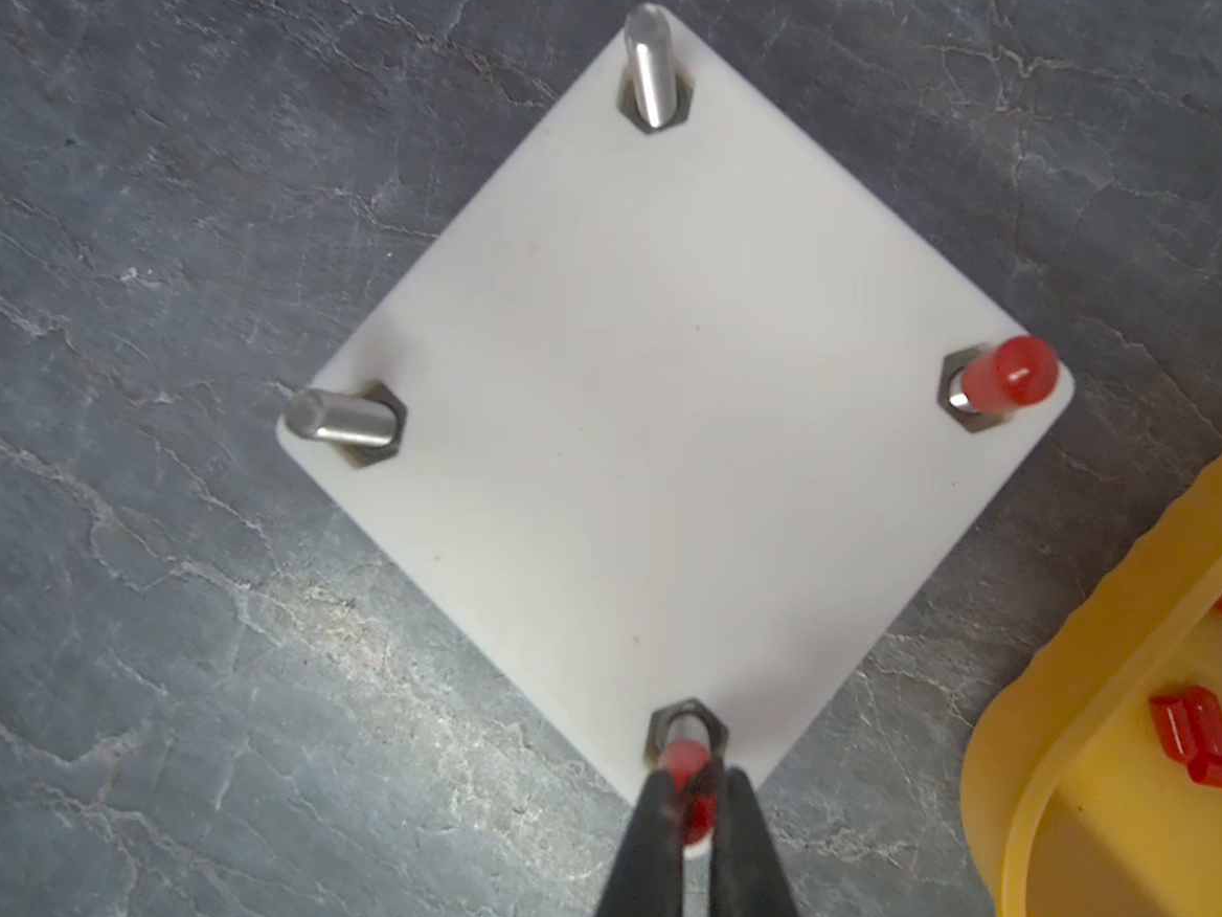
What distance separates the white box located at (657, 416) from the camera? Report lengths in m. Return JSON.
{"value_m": 0.131}
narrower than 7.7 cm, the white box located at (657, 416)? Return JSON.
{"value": false}
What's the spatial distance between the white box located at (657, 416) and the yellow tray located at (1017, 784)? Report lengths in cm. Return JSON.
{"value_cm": 12.5}
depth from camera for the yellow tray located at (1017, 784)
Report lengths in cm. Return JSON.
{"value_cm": 17.0}
